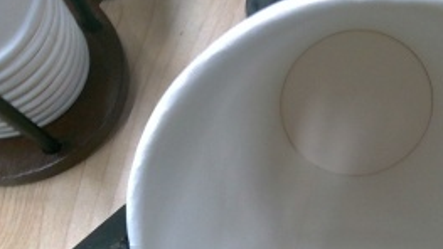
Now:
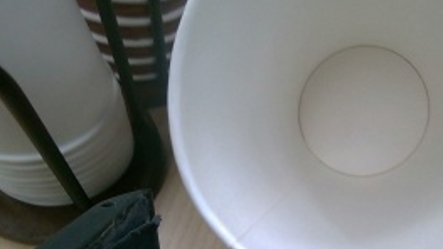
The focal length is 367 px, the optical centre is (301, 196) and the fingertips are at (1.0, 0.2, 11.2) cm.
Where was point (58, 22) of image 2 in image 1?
out of view
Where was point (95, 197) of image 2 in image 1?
[48, 125]
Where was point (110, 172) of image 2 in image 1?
[61, 90]
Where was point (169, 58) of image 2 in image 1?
out of view
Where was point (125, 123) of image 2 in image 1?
[66, 25]
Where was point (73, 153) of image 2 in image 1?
out of view
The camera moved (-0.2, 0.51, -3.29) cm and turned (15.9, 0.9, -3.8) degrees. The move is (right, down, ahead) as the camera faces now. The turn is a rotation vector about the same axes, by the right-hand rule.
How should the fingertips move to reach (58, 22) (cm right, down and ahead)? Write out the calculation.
Same point in image 1: out of view, so can't triangulate
Estimated depth ≈ 13.5 cm
Right of the camera ≈ -9.1 cm
Down from the camera ≈ -6.5 cm
Offset = (right, down, depth) − fingertips = (-9.1, -6.5, 13.5) − (1.0, 0.2, 11.2) = (-10.1, -6.7, 2.3) cm
Between the fingers? no
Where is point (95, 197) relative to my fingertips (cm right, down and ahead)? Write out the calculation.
Same point in image 1: (48, 125)
Lens distortion: small
Corrected for the turn = (48, 125) rotated by (-15.9, -0.9, 3.8) degrees = (47, 211)
Parallax in x = 47 − 95 = -48 px
Pixels from centre = 47 − 301 = -254 px
Depth = (focal length × move right − pixels from centre × move ahead) / parallax = (367 × (-0.2) − (-254) × (-3.29)) / (-48) = (-73.4 − 835.66) / (-48) = -909.06 / (-48) = 18.9 cm
Right of the camera = (x − centre x) × depth / focal length = (95 − 301) × 18.9 / 367 = -10.6 cm
Down from the camera = (y − centre y) × depth / focal length = (197 − 196) × 18.9 / 367 = 0.1 cm
Offset = (right, down, depth) − fingertips = (-10.6, 0.1, 18.9) − (1.0, 0.2, 11.2) = (-11.6, -0.1, 7.7) cm
Between the fingers? no
